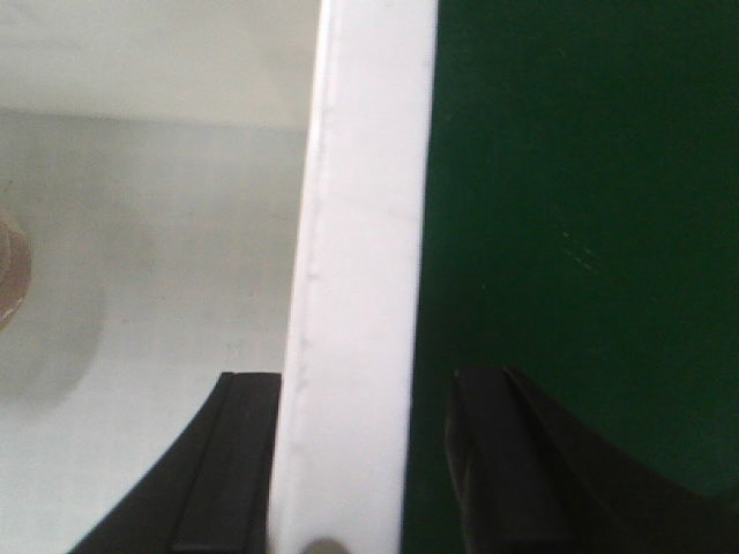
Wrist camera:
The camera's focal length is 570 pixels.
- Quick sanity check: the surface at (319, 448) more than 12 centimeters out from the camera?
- No.
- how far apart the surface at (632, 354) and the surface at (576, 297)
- About 5.0 centimeters, straight-line.
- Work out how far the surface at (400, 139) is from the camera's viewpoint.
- 9.5 centimeters from the camera.
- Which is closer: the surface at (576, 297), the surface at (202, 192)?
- The closer one is the surface at (202, 192).
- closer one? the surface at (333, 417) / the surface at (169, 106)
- The surface at (333, 417) is closest.
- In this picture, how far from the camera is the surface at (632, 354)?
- Depth: 37.5 centimeters.
